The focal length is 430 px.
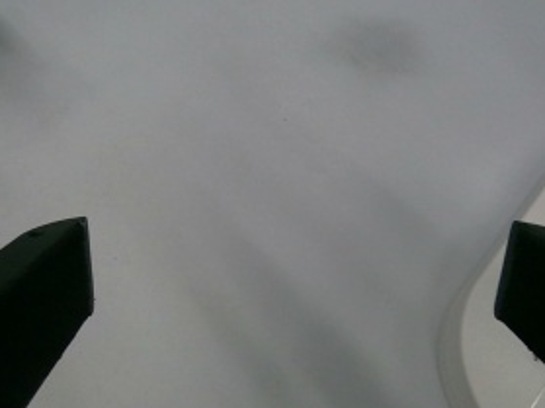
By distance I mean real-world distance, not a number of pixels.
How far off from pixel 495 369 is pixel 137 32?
29.7cm

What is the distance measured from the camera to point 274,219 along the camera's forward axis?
0.749 feet

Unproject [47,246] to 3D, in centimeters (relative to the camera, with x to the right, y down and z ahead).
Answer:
(-4.1, 0.8, 7.5)

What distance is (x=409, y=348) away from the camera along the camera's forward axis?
0.640ft

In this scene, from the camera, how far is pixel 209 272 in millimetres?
217

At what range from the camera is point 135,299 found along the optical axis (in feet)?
0.69

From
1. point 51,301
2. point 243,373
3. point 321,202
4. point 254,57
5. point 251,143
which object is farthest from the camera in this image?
point 254,57

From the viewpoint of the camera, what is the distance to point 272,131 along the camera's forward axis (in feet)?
0.84

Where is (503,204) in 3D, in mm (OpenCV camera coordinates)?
(119, 0, 226)

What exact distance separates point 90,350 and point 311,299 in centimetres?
11.0

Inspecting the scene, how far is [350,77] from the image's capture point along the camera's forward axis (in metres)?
0.27

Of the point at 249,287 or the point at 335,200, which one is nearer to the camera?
the point at 249,287

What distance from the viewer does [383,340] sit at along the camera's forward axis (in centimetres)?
19.7

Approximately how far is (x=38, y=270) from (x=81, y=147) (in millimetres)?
209

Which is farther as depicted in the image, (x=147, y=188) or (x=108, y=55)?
(x=108, y=55)

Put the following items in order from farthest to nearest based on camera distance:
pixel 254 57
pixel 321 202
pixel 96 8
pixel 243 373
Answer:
pixel 96 8 > pixel 254 57 > pixel 321 202 > pixel 243 373

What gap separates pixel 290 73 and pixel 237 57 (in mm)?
39

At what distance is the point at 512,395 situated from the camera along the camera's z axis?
157 millimetres

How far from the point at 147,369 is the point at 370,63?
0.22 m

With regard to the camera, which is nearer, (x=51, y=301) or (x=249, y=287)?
(x=51, y=301)

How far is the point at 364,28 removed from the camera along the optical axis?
11.49 inches

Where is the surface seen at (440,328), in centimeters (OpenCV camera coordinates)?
(7.5, 5.6, 19.6)

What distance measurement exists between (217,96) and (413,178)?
12.9cm
